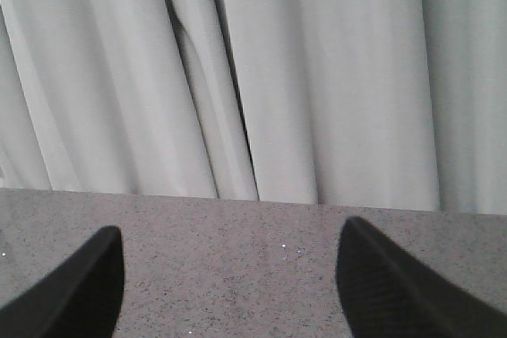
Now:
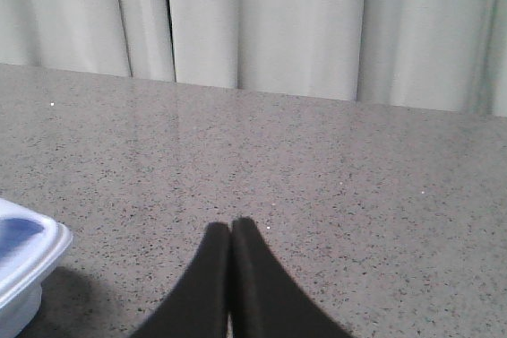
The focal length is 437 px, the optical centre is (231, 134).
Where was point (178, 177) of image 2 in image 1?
[277, 323]
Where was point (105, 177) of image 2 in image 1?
[211, 327]
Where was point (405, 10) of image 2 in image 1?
[477, 125]
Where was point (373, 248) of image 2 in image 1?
out of view
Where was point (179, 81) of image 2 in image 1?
[263, 200]
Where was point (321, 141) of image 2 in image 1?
hidden
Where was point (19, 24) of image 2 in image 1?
[119, 160]
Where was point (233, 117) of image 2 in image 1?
[319, 242]
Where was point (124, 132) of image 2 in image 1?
[221, 268]
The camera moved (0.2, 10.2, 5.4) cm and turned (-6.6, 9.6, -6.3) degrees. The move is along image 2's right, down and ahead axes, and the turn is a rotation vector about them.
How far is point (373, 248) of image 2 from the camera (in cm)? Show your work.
Match in image 1: out of view, so can't triangulate
Depth ≈ 34.5 cm
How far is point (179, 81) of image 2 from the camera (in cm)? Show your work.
Match in image 1: (263, 200)
Lens distortion: small
With the camera's turn undone = (263, 200) rotated by (6.6, -9.6, 6.3) degrees = (185, 148)
Disparity in y = 148 − 81 = 67 px
Pixels from centre = 148 − 134 = 14 px
Depth = (focal length × move down − pixels from centre × move ahead) ÷ disparity = (437 × 10.2 − 14 × 5.4) ÷ 67 = (4457.4 − 75.6) ÷ 67 = 4381.8 ÷ 67 = 65.4 cm
